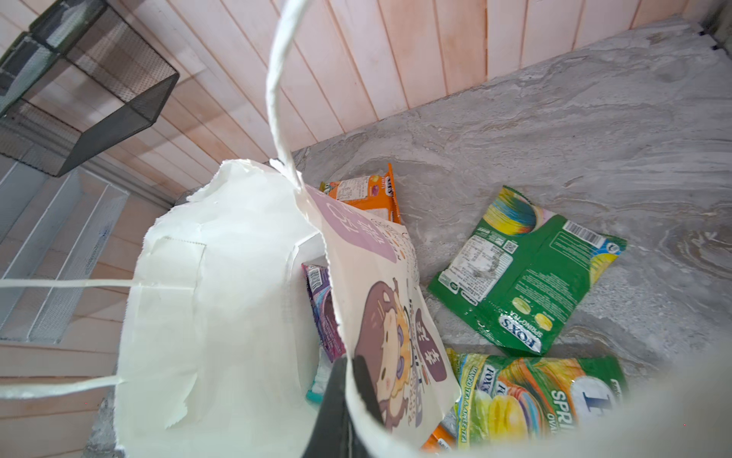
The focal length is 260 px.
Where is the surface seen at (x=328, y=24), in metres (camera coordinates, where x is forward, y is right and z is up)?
(0.402, -0.034, 0.295)

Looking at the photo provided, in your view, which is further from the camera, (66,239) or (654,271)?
(66,239)

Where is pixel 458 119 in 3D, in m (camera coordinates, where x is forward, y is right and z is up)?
(0.448, 0.189, 0.174)

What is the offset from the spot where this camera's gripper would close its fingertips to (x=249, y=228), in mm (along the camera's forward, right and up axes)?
(175, -107, 48)

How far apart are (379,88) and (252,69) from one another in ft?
0.775

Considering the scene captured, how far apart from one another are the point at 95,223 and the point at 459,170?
79.7 cm

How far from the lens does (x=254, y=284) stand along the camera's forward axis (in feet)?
0.984

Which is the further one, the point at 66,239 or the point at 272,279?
the point at 66,239

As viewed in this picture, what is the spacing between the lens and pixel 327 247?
110mm

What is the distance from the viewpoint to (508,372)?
10.37 inches

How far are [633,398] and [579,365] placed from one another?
0.044m

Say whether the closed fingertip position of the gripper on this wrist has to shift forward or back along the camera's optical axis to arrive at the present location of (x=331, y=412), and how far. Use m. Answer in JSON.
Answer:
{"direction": "back", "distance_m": 0.027}

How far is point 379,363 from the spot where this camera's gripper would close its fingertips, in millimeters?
16

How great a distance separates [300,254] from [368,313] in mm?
240

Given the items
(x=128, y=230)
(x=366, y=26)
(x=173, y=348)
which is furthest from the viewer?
(x=128, y=230)

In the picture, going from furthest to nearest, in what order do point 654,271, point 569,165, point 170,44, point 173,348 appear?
1. point 170,44
2. point 569,165
3. point 654,271
4. point 173,348

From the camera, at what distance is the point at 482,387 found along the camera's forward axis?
0.266 meters

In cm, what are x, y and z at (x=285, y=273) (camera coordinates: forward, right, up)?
(33.0, -8.5, -5.6)

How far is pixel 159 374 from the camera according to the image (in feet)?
0.706

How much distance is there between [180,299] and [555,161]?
0.479 meters

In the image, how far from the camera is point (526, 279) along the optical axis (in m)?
0.293

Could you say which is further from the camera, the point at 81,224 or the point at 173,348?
the point at 81,224

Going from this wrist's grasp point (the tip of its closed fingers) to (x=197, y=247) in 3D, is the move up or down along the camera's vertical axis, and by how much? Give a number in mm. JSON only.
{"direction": "up", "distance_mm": 30}

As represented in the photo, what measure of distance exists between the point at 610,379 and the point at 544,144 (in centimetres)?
27.5

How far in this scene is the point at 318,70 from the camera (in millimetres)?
465

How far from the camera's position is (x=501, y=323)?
295 mm

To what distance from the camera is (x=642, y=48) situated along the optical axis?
1.164 ft
